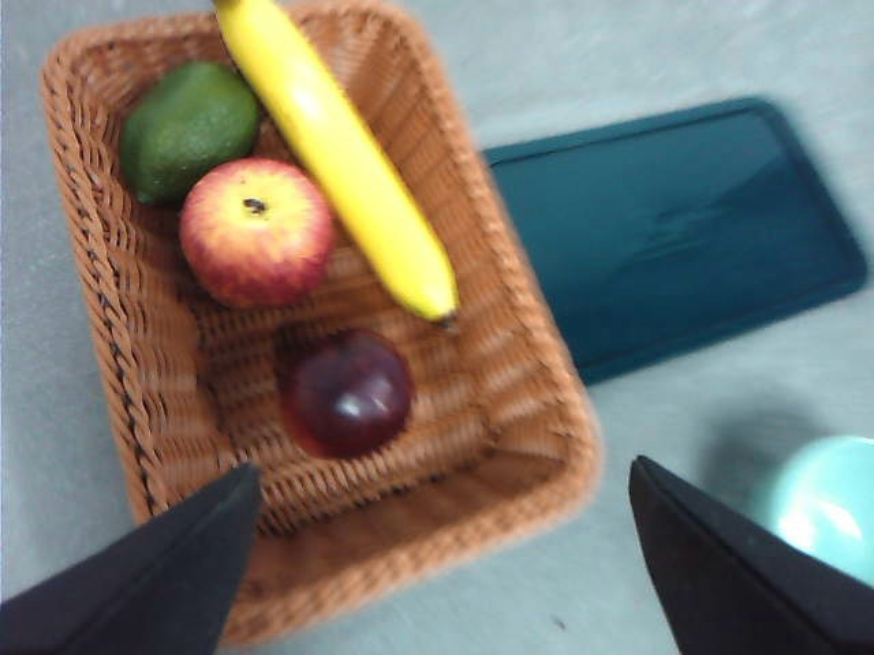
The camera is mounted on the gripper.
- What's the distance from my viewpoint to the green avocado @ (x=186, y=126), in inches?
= 11.5
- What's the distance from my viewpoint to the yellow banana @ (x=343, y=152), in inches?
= 12.3
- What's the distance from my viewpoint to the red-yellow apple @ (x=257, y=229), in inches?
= 10.6
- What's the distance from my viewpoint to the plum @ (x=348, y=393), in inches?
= 10.3
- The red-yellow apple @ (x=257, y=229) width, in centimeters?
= 6.8
